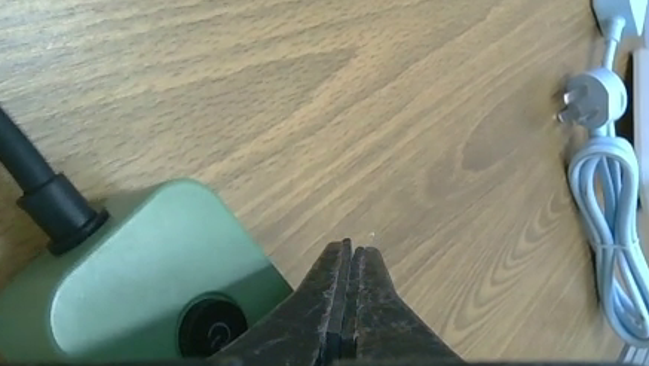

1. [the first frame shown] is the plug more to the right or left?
right
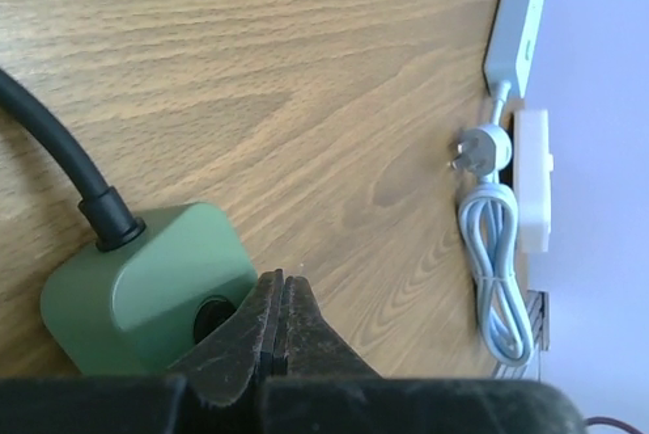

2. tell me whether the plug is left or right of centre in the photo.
right
